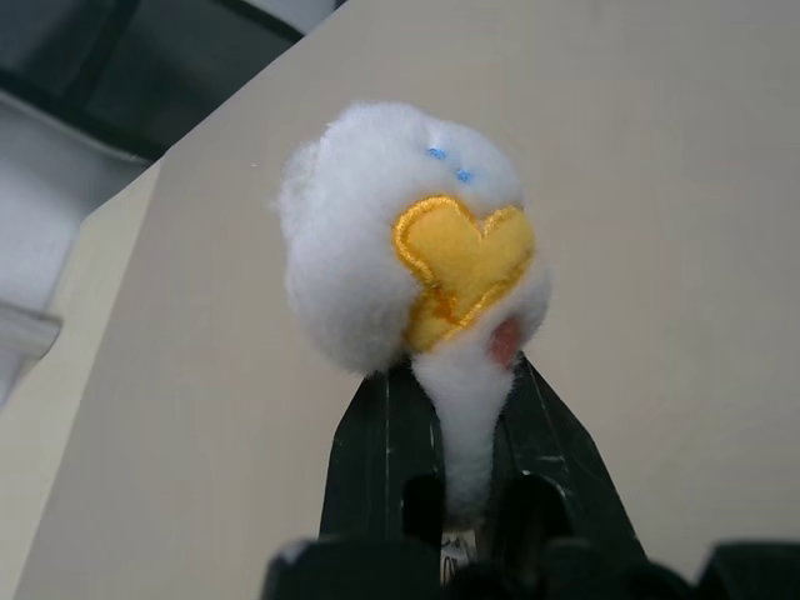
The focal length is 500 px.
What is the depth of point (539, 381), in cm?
7.4
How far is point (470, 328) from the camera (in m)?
0.07
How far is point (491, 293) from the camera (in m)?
0.07
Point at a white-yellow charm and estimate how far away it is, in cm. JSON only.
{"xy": [413, 236], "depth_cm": 6.6}
